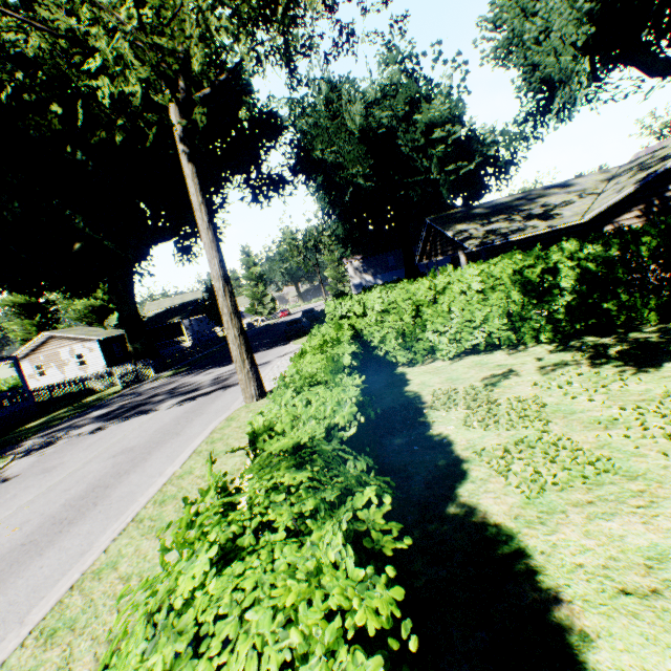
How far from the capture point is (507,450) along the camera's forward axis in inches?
227

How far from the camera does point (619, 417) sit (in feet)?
19.5

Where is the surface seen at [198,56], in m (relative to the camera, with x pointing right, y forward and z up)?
(-4.12, 10.11, 8.42)

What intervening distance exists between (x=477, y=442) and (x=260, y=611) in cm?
586

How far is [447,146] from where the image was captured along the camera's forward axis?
3422cm

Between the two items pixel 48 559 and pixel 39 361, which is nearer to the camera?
pixel 48 559

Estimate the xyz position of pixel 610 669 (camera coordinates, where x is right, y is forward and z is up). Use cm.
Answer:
(220, 268, -267)

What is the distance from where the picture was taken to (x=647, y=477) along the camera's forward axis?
4473mm

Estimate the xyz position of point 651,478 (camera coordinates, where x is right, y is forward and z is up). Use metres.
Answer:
(4.18, 4.44, -1.89)

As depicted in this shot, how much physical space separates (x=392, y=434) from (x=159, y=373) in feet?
87.9

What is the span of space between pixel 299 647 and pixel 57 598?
614cm

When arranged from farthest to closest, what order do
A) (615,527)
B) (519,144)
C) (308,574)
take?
(519,144) → (615,527) → (308,574)

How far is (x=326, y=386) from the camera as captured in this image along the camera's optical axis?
5.25 m

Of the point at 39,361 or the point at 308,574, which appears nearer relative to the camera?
the point at 308,574

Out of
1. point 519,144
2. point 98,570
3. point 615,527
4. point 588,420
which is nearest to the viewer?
point 615,527

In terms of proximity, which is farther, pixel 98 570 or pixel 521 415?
pixel 521 415

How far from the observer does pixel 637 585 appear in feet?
10.6

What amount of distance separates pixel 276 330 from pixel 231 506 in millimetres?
39607

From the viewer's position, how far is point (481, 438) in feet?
21.0

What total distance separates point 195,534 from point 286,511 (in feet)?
2.36

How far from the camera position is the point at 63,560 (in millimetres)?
6047

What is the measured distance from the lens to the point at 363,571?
4.96 feet

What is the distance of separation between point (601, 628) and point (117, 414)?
767 inches
